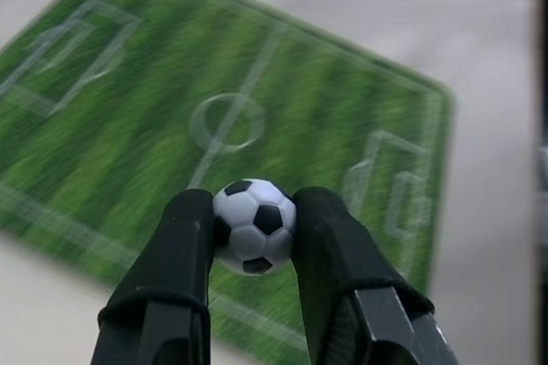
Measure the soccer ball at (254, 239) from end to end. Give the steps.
Real size ~ 2.1 cm
Opposite edges: (254, 179), (254, 275)
Size in the image = 275 - 179 = 96 px
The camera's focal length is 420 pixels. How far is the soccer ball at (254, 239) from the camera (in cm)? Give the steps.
Distance from the camera = focal length * real size / size in the image = 420 * 2.1 / 96 = 9.2 cm
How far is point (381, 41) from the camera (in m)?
0.259
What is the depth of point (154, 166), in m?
0.193
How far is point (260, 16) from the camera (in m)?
0.254
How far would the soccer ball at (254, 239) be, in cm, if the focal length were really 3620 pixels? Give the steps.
Distance from the camera = focal length * real size / size in the image = 3620 * 2.1 / 96 = 79.2 cm
